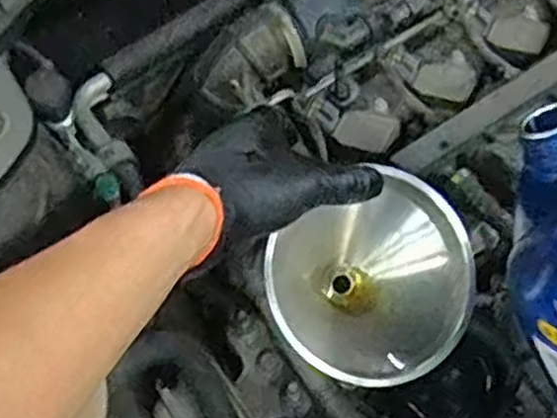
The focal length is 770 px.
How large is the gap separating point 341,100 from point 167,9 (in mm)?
268

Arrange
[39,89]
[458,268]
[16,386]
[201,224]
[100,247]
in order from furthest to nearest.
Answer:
[39,89] > [458,268] > [201,224] > [100,247] > [16,386]

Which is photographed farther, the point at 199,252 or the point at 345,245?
the point at 345,245

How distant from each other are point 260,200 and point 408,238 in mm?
154

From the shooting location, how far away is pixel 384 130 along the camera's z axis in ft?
2.222

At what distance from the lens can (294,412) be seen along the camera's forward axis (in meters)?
0.674

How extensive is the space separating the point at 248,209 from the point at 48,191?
24.3cm

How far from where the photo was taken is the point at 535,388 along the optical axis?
61.4 centimetres

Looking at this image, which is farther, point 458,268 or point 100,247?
point 458,268

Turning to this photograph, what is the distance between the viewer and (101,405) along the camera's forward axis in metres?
0.475

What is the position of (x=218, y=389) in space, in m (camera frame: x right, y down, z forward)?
(-0.046, 0.138, 0.591)

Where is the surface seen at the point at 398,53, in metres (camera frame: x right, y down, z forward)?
(0.109, -0.141, 0.704)

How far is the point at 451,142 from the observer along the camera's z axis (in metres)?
0.621

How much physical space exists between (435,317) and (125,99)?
1.790 feet

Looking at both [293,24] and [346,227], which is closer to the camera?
[346,227]

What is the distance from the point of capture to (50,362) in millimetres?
341

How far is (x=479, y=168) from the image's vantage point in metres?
0.627

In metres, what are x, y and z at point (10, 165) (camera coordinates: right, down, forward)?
(-0.181, -0.029, 0.521)

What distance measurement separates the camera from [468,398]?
0.624m

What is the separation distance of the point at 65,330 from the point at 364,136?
38.7 centimetres

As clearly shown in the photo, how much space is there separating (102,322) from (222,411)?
0.249 meters

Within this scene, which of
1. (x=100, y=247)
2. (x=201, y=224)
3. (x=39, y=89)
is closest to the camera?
(x=100, y=247)

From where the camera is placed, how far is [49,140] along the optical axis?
0.669 m
